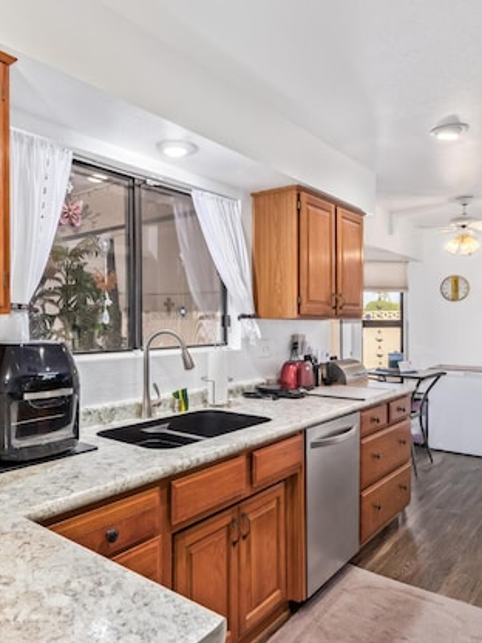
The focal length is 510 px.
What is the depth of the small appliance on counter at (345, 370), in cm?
351.8
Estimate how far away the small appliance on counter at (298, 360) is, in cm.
327.0
